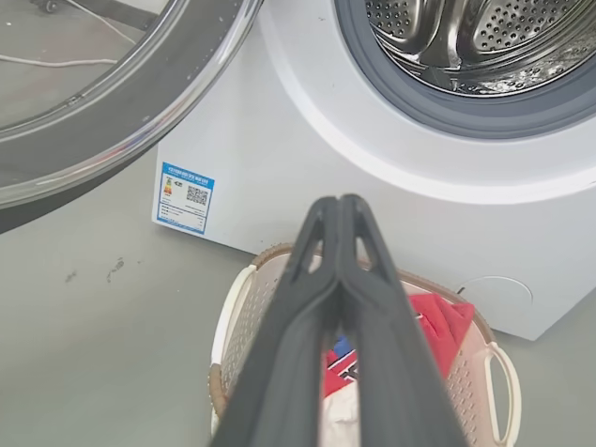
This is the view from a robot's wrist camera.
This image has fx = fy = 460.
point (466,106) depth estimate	488 mm.
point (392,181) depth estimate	541 mm.
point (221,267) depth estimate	692 mm.
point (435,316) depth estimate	533 mm.
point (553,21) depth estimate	732 mm.
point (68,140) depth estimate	306 mm.
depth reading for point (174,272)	671 mm.
